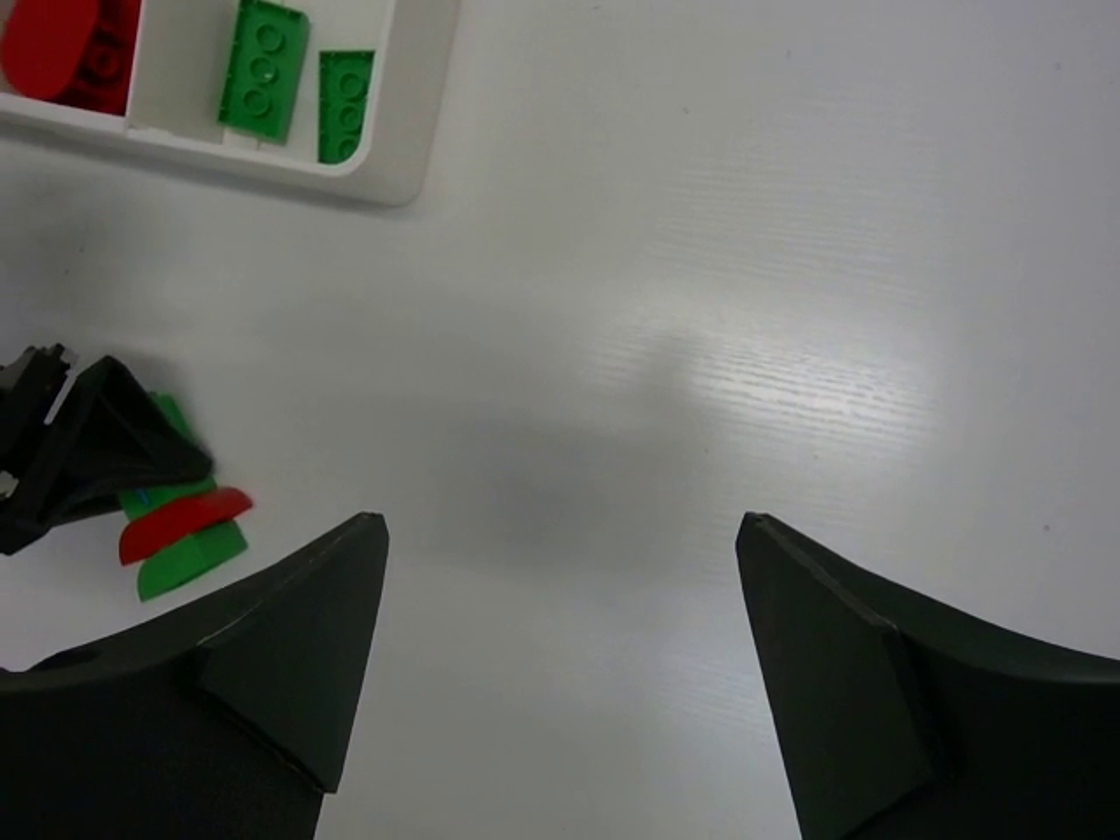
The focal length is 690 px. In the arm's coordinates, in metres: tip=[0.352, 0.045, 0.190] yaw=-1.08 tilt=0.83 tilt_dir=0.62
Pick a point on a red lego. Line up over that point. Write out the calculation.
Red lego: at (67, 51)
Spot straight below the gripper: (621, 458)
Offset right in the image ≈ -0.244 m
Offset up in the image ≈ 0.188 m
Image right, in the arm's axes = (cos(yaw), sin(yaw)) = (cos(-1.08), sin(-1.08)) = (0.471, -0.882)
Image up, in the arm's axes = (-sin(yaw), cos(yaw)) = (0.882, 0.471)
Move = offset right * image right + offset up * image up = -0.244 * (0.471, -0.882) + 0.188 * (0.882, 0.471) = (0.051, 0.304) m
New position = tip + move = (0.352, 0.045) + (0.051, 0.304) = (0.403, 0.349) m
Length of the move = sqrt(0.051^2 + 0.304^2) = 0.308 m
Lined up already (within 0.02 m)? 0.308 >= 0.02, so no
